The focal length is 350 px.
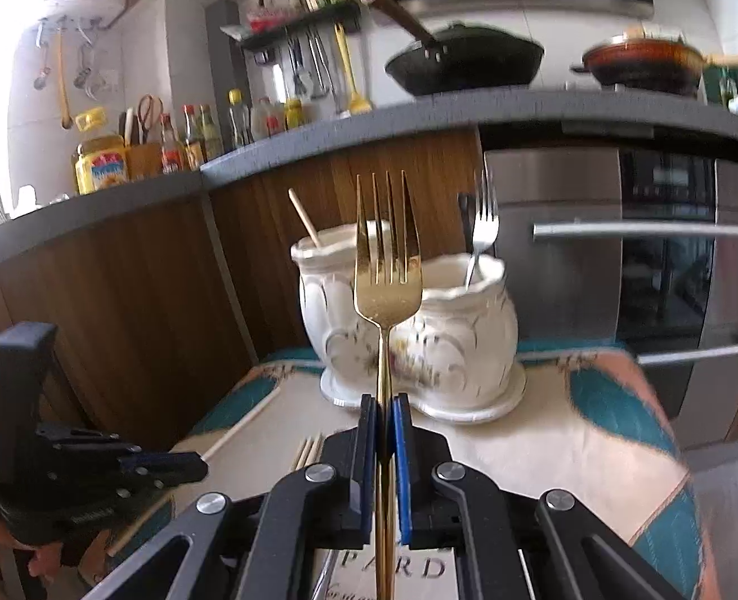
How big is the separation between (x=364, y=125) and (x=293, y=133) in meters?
0.108

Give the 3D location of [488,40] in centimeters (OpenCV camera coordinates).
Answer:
(21.5, -48.8, 48.3)

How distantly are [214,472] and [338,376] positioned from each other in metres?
0.142

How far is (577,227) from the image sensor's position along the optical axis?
383 mm

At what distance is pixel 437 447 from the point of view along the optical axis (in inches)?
3.52

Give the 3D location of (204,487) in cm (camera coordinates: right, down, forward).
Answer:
(-14.0, 15.4, 23.6)

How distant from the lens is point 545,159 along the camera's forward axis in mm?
397

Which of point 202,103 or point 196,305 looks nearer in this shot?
point 196,305

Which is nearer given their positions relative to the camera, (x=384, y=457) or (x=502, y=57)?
(x=384, y=457)

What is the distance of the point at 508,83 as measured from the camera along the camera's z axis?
1.870ft

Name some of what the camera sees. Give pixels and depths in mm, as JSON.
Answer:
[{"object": "white two-pot ceramic holder", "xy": [414, 336], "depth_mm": 235}, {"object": "gold metal fork", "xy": [387, 279], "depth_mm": 139}]

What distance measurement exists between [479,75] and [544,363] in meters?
0.564

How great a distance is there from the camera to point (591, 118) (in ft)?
1.094

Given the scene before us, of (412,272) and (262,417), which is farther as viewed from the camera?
(262,417)

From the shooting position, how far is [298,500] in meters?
0.067

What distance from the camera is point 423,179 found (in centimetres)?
46.1

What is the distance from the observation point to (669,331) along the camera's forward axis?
1.367 feet

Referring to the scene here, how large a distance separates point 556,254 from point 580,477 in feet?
1.140
